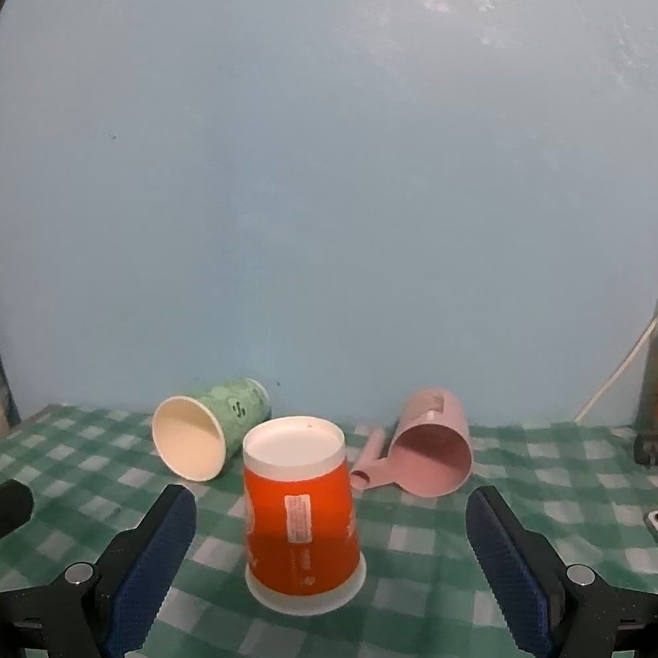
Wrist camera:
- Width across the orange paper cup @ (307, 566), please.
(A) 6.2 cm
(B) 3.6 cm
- A
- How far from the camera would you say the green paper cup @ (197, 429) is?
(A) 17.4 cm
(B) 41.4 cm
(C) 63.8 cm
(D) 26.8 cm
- B
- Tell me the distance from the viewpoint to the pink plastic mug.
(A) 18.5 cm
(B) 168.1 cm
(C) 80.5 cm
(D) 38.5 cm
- D
